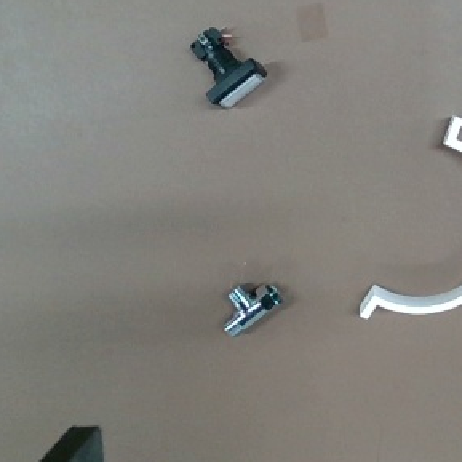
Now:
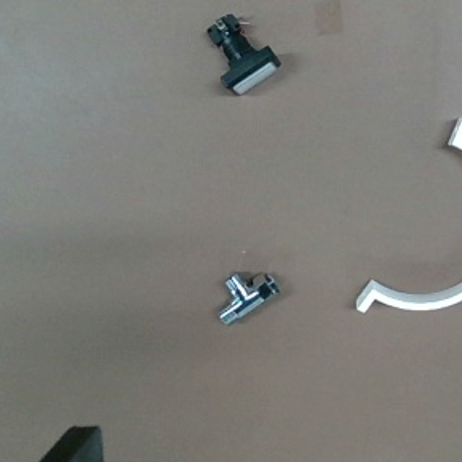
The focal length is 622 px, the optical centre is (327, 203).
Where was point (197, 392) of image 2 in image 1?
[210, 402]
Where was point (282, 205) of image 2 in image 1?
[278, 215]
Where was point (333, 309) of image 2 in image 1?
[336, 316]
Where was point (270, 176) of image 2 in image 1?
[265, 187]
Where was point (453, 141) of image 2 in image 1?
[447, 140]
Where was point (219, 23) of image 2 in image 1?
[202, 37]
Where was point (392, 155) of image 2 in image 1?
[386, 159]
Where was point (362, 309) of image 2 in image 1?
[365, 315]
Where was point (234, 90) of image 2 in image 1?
[221, 104]
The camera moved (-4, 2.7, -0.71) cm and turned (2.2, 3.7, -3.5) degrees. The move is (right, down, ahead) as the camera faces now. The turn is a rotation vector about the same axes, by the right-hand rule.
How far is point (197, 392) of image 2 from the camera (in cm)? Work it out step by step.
In image 1: (210, 402)
Lens distortion: small
With the camera's turn undone = (210, 402) rotated by (-2.2, -3.7, 3.5) degrees = (153, 423)
Shift in x = 153 - 197 = -44 px
Pixels from centre = 153 - 327 = -174 px
Depth = (focal length × move right - pixels from centre × move ahead) / shift = (622 × (-4) - (-174) × (-0.71)) / (-44) = (-2488 - 123.54) / (-44) = -2611.54 / (-44) = 59.4 cm
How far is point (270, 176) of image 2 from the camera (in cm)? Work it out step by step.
In image 1: (265, 187)
Lens distortion: small
With the camera's turn undone = (265, 187) rotated by (-2.2, -3.7, 3.5) degrees = (225, 206)
Shift in x = 225 - 270 = -45 px
Pixels from centre = 225 - 327 = -102 px
Depth = (focal length × move right - pixels from centre × move ahead) / shift = (622 × (-4) - (-102) × (-0.71)) / (-45) = (-2488 - 72.42) / (-45) = -2560.42 / (-45) = 56.9 cm
